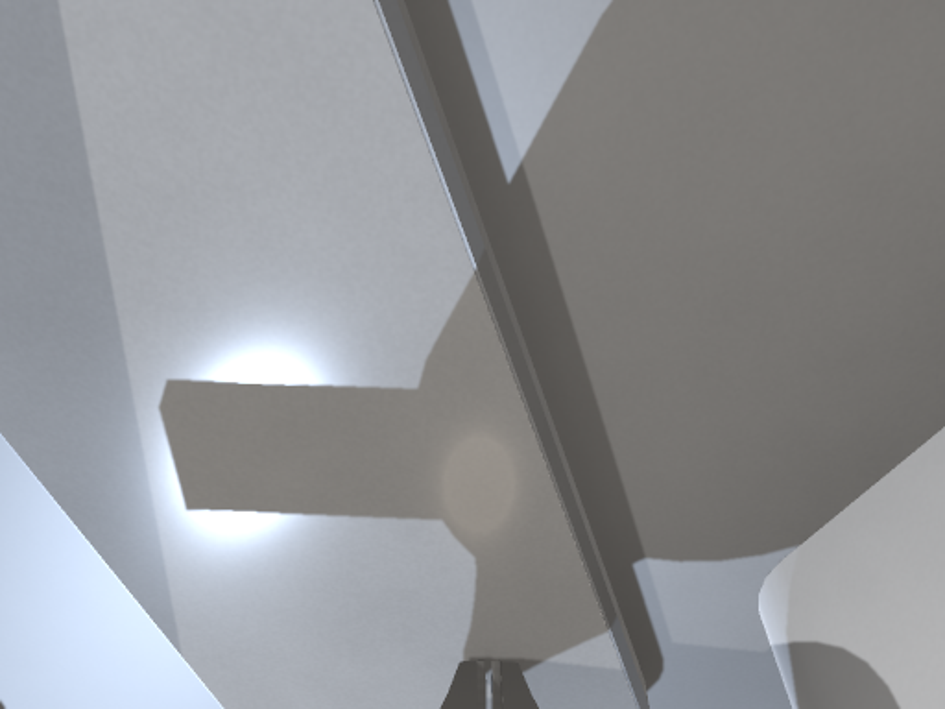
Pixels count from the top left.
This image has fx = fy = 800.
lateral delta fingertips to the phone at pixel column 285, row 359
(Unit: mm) left by 27 millimeters
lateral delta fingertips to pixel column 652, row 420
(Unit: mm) right by 23 millimeters
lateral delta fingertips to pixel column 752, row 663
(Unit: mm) right by 48 millimeters
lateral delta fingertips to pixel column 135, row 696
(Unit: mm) left by 68 millimeters
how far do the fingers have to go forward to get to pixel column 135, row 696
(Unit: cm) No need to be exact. approx. 1 centimeter
